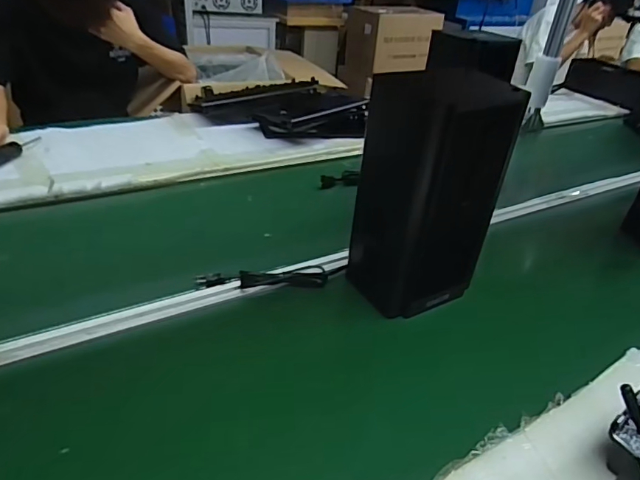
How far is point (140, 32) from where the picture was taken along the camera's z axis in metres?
1.439

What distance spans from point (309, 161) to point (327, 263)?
50.5 cm

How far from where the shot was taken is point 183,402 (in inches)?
31.23

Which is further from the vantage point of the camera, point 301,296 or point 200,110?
point 200,110

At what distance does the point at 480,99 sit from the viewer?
24.67 inches

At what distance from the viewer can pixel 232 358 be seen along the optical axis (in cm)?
82.6

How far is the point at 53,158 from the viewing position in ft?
3.855

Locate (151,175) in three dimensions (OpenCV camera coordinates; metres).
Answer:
(-0.376, -0.144, 1.139)

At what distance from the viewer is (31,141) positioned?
1.236m

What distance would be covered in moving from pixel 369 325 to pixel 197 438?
12.92 inches

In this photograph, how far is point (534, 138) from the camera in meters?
1.842

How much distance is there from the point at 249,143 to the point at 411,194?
0.788 metres

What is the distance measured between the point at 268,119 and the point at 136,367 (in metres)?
0.845

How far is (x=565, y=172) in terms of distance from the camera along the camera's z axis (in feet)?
6.091

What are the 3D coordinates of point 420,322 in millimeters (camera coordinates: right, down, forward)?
(166, 136, 797)

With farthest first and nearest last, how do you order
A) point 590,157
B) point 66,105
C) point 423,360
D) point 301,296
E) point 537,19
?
point 537,19
point 590,157
point 66,105
point 301,296
point 423,360

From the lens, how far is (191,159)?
1.228 m

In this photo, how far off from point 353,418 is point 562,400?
0.317m

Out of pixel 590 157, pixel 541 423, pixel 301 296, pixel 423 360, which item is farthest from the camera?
pixel 590 157

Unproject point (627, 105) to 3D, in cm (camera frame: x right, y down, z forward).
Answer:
(140.2, -61.3, 218.2)

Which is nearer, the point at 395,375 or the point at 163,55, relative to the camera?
the point at 395,375

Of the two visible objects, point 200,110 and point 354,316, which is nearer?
point 354,316

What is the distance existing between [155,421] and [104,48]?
1.232 meters
